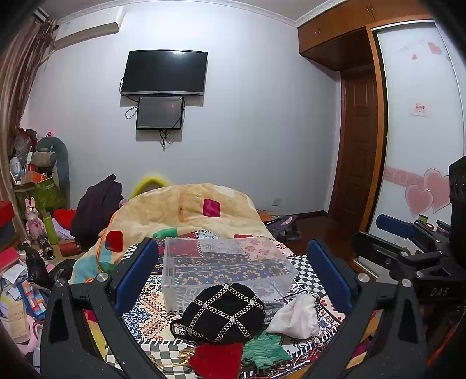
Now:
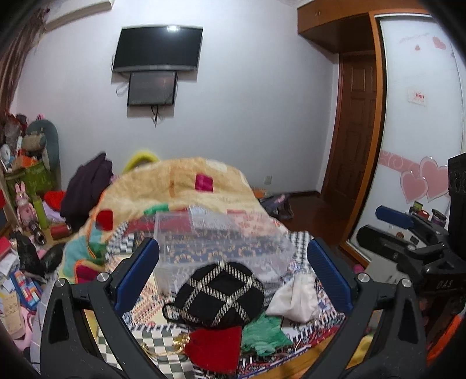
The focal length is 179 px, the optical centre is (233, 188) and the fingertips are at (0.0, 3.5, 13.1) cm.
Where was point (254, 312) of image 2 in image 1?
[255, 329]
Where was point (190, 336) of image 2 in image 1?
[195, 350]
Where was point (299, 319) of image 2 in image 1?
[299, 336]
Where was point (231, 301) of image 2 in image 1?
[234, 319]
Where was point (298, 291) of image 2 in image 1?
[298, 311]
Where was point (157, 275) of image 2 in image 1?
[166, 294]
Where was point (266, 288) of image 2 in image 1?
[268, 308]
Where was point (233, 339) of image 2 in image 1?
[235, 353]
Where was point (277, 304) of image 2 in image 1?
[278, 323]
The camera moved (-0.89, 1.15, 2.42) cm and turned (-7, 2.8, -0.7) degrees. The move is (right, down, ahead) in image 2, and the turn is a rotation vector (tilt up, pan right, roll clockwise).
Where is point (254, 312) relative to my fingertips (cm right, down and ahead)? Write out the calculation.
Same point in image 1: (255, 329)
Lens distortion: too large to triangulate
Estimated depth: about 19.3 cm
Right of the camera: about 2.7 cm
Down from the camera: about 16.3 cm
From the fingertips = (right, down, depth) - fingertips = (2.7, 16.3, 19.3) - (0.0, 3.5, 13.1) = (2.7, 12.8, 6.2) cm
Is that point where the fingertips would close? no
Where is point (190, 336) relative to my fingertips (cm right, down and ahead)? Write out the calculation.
Same point in image 1: (195, 350)
Lens distortion: too large to triangulate
Estimated depth: about 16.5 cm
Right of the camera: about -5.5 cm
Down from the camera: about 18.9 cm
From the fingertips = (right, down, depth) - fingertips = (-5.5, 18.9, 16.5) - (0.0, 3.5, 13.1) = (-5.5, 15.4, 3.4) cm
Is that point where the fingertips would close? no
